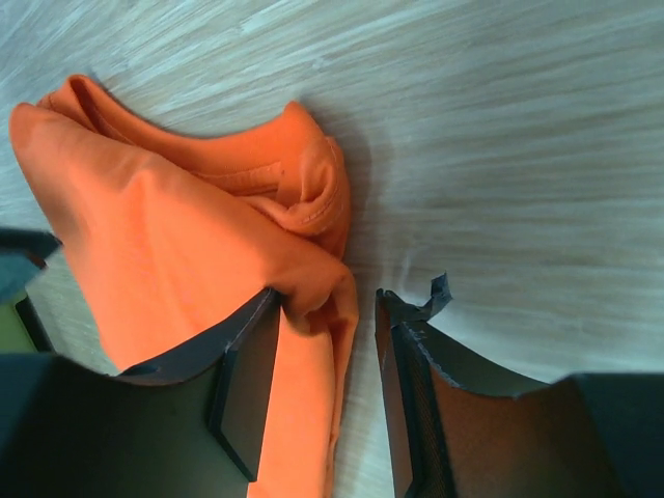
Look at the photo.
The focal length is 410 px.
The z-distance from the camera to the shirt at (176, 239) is 7 inches.
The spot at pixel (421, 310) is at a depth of 5 inches.
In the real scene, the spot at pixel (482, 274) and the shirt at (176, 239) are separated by 5 inches, point to point.
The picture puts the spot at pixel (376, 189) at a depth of 6 inches.
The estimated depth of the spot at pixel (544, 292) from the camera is 5 inches.
